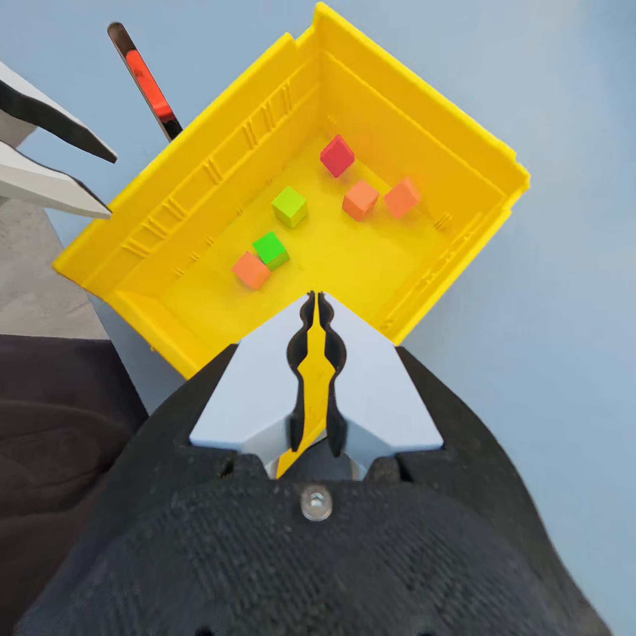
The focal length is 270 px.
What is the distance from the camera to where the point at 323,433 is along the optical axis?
26.8cm

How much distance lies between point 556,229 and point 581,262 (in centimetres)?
4.3

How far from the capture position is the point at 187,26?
0.318m

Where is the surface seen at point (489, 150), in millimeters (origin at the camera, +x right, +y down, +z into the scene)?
(126, -123, 196)

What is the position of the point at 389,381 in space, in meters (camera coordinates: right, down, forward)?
(0.021, 0.019, 0.080)

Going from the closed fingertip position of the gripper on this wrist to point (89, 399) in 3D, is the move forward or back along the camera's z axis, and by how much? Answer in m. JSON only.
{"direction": "forward", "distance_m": 0.099}

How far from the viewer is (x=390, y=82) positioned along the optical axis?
0.208 metres

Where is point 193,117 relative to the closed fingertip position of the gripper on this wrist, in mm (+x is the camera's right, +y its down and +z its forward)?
(-143, -216, 154)

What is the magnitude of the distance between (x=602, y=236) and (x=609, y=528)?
0.953ft

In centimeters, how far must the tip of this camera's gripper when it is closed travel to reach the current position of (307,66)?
21.7

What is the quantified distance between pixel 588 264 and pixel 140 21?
58.3 cm

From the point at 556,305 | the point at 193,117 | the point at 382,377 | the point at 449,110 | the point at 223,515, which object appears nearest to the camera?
the point at 223,515

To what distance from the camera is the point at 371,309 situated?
0.919 ft

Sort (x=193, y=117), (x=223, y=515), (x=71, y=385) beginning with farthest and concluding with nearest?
(x=193, y=117) > (x=71, y=385) > (x=223, y=515)

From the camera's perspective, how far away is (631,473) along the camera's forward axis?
259 mm

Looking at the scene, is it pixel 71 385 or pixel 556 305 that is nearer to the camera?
pixel 71 385

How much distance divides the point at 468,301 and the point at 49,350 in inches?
16.79

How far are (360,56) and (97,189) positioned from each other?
30.3 cm

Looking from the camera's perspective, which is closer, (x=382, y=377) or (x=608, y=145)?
(x=382, y=377)

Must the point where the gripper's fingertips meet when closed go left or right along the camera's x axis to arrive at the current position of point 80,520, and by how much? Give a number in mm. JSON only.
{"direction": "left", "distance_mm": 174}

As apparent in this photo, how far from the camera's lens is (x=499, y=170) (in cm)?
20.1

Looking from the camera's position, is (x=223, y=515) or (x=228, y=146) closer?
(x=223, y=515)

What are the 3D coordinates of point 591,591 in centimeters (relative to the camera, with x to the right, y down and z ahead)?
(25.6, 25.5, 24.9)

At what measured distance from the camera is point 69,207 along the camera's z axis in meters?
0.152

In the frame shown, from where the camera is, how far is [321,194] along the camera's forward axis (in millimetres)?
294

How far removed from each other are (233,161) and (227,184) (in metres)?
0.021

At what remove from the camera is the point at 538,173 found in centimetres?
29.4
